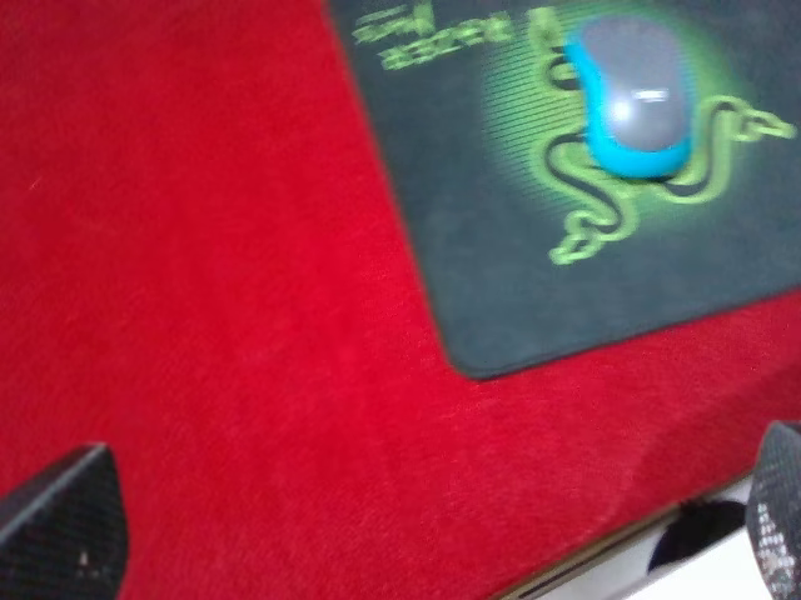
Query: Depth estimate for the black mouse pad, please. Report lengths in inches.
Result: 15.3 inches
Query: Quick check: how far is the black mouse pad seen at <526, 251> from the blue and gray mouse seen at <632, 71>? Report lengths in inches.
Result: 4.1 inches
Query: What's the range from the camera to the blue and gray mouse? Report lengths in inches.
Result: 15.1 inches
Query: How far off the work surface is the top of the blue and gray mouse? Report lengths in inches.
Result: 1.5 inches
